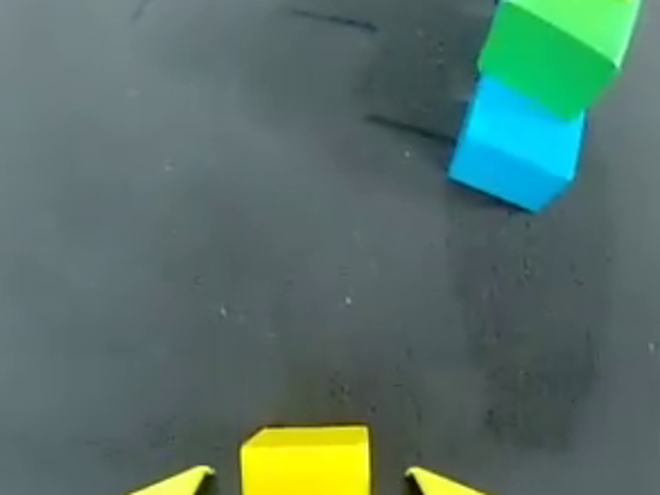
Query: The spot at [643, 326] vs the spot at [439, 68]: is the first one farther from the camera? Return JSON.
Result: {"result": false}
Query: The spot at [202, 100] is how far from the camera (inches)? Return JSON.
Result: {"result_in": 6.1}
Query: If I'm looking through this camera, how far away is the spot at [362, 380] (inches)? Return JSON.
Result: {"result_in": 5.2}
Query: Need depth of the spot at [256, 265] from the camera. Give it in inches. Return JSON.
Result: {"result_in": 5.6}
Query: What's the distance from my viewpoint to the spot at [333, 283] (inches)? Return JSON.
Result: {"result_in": 5.5}
